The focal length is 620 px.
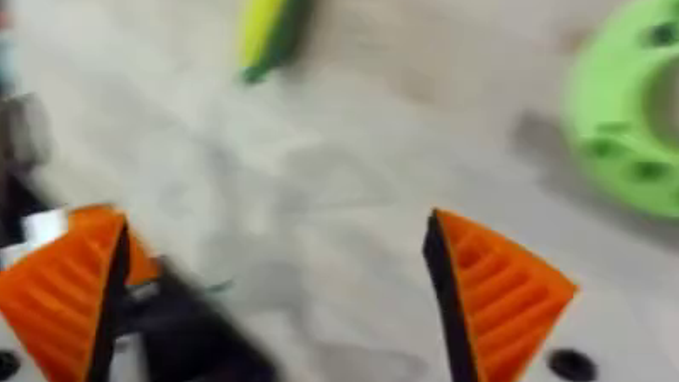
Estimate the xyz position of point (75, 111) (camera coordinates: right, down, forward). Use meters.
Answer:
(-0.303, -0.092, 0.690)

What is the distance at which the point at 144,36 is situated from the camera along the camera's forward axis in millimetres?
552

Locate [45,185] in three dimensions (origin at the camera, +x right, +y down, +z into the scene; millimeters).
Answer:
(-403, -9, 817)

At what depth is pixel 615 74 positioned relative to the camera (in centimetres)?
25.8

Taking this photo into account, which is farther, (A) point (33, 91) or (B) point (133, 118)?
(A) point (33, 91)

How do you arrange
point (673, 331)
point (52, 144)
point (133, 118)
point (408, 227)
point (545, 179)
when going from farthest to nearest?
point (52, 144) → point (133, 118) → point (408, 227) → point (545, 179) → point (673, 331)

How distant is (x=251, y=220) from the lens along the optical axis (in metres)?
0.49

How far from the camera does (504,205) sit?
1.083 ft

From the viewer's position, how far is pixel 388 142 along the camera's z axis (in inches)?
14.76

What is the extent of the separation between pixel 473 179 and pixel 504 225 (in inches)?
1.12

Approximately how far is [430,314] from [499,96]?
5.40 inches

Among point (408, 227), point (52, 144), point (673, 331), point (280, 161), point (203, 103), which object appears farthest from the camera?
point (52, 144)

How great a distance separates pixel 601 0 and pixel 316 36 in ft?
0.58

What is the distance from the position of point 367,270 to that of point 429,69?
138mm

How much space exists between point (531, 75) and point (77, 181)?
23.12 inches

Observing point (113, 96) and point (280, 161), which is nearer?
point (280, 161)

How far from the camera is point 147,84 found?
564 millimetres

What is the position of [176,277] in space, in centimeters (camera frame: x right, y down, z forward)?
(-15.8, 8.4, 59.0)

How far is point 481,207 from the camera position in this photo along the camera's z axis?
13.36 inches

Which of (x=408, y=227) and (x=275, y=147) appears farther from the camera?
(x=275, y=147)

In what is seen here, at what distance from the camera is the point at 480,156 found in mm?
334

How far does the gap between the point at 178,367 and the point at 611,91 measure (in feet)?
1.34

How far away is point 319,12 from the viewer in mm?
393
